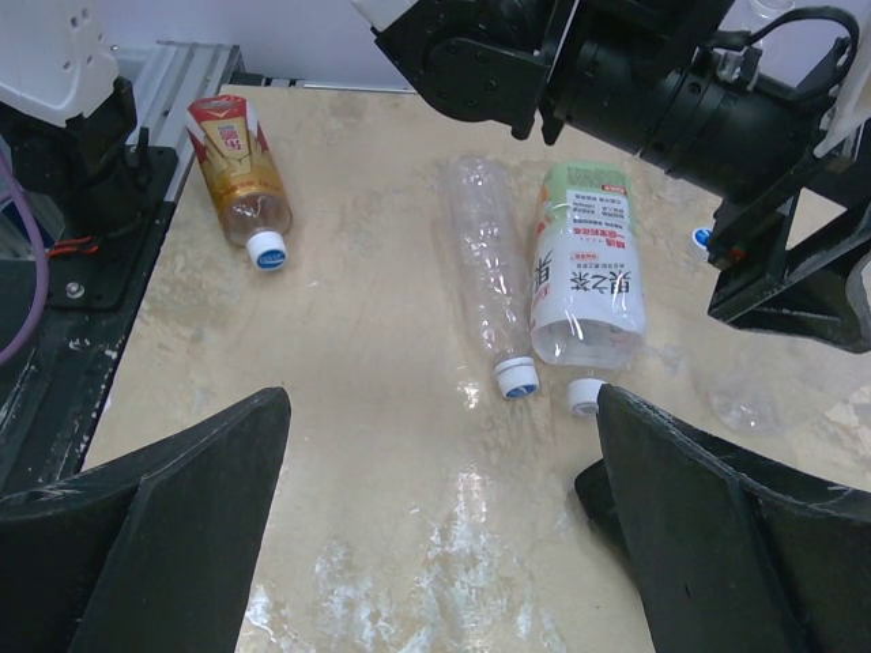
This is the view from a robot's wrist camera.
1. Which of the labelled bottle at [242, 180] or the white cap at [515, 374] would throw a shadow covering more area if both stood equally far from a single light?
The labelled bottle.
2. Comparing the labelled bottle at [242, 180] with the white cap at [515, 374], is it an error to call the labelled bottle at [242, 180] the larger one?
No.
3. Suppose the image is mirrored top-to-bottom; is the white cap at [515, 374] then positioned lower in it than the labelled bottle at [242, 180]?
No.
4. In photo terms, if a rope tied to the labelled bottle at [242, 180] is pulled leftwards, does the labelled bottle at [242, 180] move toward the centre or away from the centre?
Away from the centre.
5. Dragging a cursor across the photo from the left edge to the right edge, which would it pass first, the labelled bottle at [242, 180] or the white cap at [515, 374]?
The labelled bottle.
